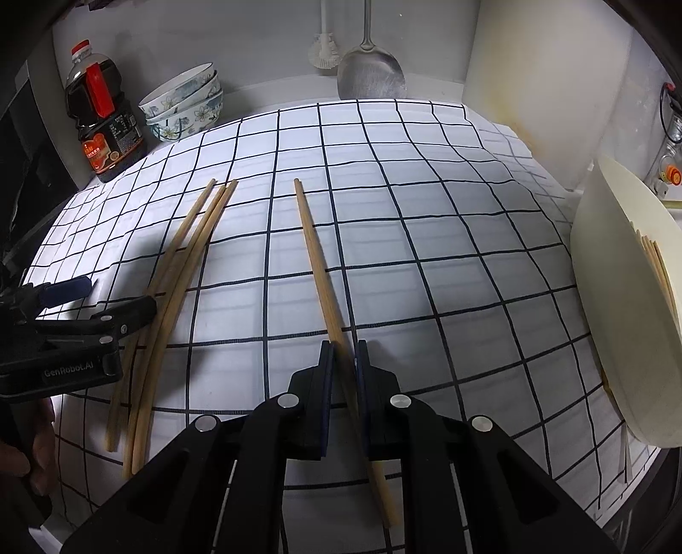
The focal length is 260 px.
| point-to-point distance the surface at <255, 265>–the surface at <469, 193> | 17.9 centimeters |
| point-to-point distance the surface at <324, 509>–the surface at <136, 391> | 12.4 centimeters |
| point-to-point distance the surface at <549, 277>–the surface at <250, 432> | 20.2 centimeters |
